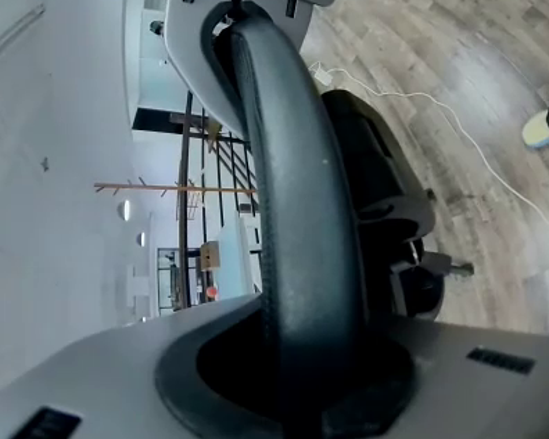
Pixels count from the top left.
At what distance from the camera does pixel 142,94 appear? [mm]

4688 mm

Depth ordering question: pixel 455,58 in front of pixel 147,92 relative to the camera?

yes

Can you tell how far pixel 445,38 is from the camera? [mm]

654 mm

